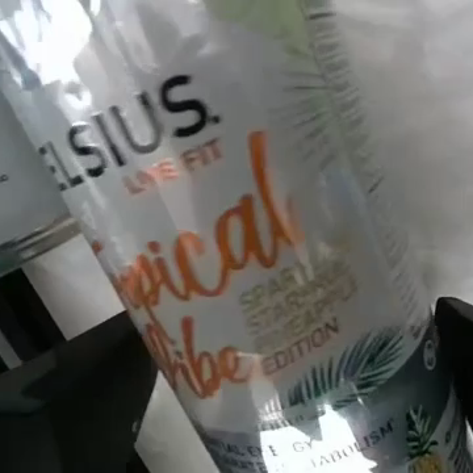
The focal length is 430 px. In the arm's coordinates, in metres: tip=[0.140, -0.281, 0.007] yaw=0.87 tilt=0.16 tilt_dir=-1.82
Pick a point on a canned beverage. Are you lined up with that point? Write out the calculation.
Canned beverage: at (187, 99)
Spot straight below the gripper: (295, 314)
Error right in the picture ≈ -0.014 m
Error up in the picture ≈ 0.056 m
Picture right, in the arm's axes = (cos(yaw), sin(yaw)) = (cos(0.87), sin(0.87)) = (0.645, 0.764)
Picture up, in the arm's axes = (-sin(yaw), cos(yaw)) = (-0.764, 0.645)
Move = error right × picture right + error up × picture up = -0.014 × (0.645, 0.764) + 0.056 × (-0.764, 0.645) = (-0.052, 0.025) m
Target = tip + move = (0.140, -0.281) + (-0.052, 0.025) = (0.088, -0.256) m
Distance to move = √((-0.052)² + 0.025²) = 0.058 m
Lined up (within 0.02 m)? 0.058 ≥ 0.02, so no
